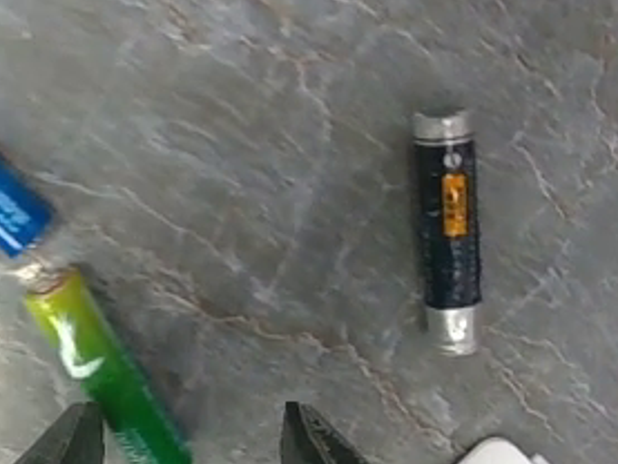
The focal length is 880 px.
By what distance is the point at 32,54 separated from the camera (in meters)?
0.14

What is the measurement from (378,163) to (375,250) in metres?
0.01

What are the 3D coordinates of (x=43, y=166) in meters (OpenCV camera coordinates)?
(-0.044, -0.011, 0.142)

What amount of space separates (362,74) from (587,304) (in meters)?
0.06

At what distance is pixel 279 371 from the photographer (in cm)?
16.0

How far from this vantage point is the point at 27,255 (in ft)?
0.48

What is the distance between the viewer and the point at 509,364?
169mm

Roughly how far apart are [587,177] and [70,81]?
91mm

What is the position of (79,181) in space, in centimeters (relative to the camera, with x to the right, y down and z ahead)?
(-3.9, -0.8, 14.4)

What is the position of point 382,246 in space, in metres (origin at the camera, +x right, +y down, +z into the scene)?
(0.013, 0.003, 0.158)

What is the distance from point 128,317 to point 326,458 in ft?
0.17

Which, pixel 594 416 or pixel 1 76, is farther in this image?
pixel 594 416

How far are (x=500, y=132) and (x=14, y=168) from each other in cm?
8.3

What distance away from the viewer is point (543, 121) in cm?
15.7

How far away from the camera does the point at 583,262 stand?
16.6cm

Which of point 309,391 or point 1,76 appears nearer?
point 1,76

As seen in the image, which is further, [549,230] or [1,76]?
[549,230]

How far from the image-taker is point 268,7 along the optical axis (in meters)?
0.14

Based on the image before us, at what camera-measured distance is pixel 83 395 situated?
154 mm

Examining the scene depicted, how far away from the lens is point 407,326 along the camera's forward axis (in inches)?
6.41

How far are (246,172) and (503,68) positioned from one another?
1.82 inches
